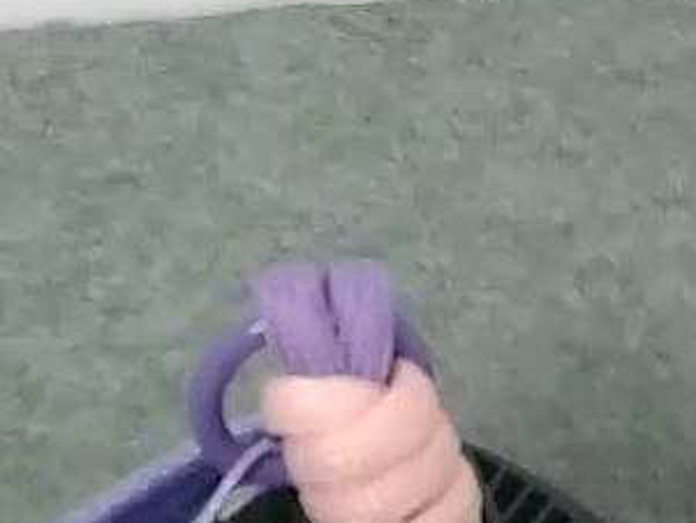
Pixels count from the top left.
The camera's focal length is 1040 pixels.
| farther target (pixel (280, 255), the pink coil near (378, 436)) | Pixel (280, 255). |
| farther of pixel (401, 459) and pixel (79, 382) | Pixel (79, 382). |
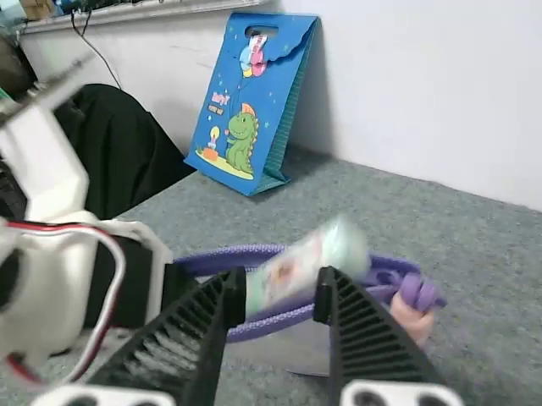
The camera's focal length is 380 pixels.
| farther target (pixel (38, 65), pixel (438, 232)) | Pixel (38, 65). |
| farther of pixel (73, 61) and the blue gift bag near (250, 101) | Pixel (73, 61). |
